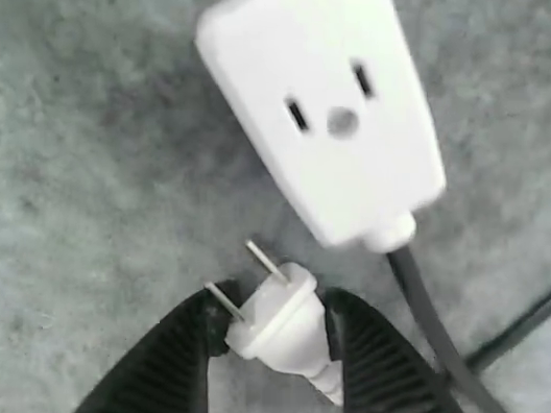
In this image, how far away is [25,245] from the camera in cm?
11.2

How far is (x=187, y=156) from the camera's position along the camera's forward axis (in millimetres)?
103

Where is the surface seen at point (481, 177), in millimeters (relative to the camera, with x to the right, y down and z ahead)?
(46, -6, 104)

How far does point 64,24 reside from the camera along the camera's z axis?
0.094 metres

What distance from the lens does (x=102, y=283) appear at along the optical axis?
0.116m

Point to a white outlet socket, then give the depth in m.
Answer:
(325, 110), 0.077 m

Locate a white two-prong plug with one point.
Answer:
[274,333]

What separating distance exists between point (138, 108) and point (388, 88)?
0.171ft

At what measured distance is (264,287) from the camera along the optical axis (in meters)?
0.109

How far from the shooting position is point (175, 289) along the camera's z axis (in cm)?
11.7

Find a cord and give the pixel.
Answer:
[450,360]

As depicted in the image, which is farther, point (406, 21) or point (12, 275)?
point (12, 275)

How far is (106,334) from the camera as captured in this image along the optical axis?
0.400 feet

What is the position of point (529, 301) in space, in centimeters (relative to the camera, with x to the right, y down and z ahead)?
(6.5, 2.4, 11.7)

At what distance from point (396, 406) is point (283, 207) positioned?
4.8 cm

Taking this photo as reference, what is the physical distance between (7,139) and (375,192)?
7.7 cm

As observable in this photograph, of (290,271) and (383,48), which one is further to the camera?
(290,271)

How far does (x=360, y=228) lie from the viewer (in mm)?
86

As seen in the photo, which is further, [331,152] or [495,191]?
[495,191]

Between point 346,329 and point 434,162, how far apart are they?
0.043 meters
